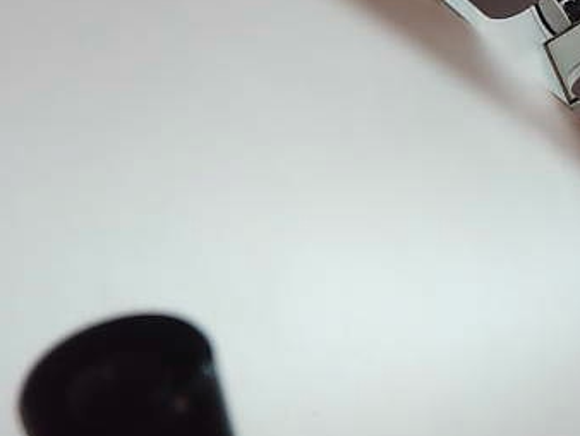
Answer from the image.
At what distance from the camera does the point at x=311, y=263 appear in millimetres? 372
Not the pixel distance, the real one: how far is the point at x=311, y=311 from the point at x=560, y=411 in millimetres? 265
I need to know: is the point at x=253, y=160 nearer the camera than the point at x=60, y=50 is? no
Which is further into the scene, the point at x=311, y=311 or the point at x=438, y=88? point at x=438, y=88
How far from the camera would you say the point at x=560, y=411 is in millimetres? 525
